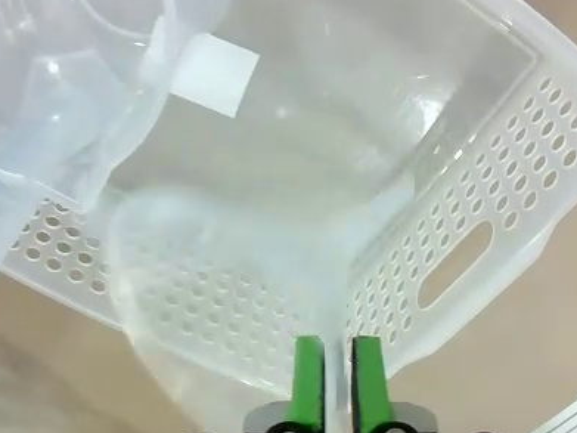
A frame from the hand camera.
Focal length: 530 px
1. Which is closer: point [502, 284], point [62, 67]?
[A] point [502, 284] [B] point [62, 67]
A
2. In terms of distance to the camera, which is greater: point [543, 185] or point [371, 186]?
[A] point [543, 185] [B] point [371, 186]
B
3. What's the camera's distance to point [276, 203]?
[A] 13 centimeters [B] 133 centimeters [C] 29 centimeters [D] 62 centimeters
C
4. Need depth of point [145, 197] from the camera.
[A] 29 centimeters [B] 16 centimeters
A
5. Check whether the distance from the camera to point [108, 34] is below 10 centimeters.
[A] No [B] Yes
A
